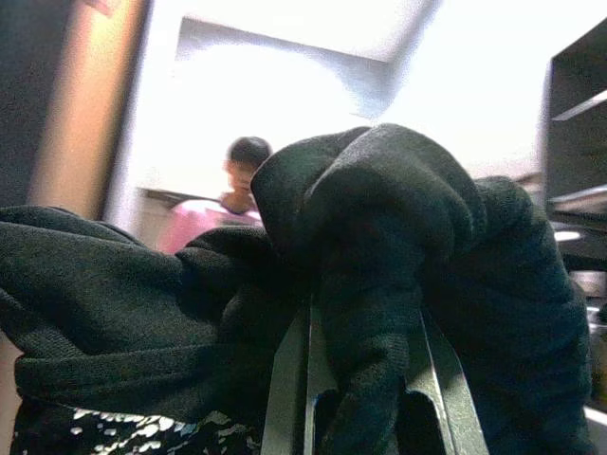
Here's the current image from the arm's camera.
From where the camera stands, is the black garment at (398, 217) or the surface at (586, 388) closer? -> the black garment at (398, 217)
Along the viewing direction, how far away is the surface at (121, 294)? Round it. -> about 10 cm
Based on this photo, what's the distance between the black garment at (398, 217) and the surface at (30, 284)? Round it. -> about 9 cm
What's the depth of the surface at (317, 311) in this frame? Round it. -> about 7 cm
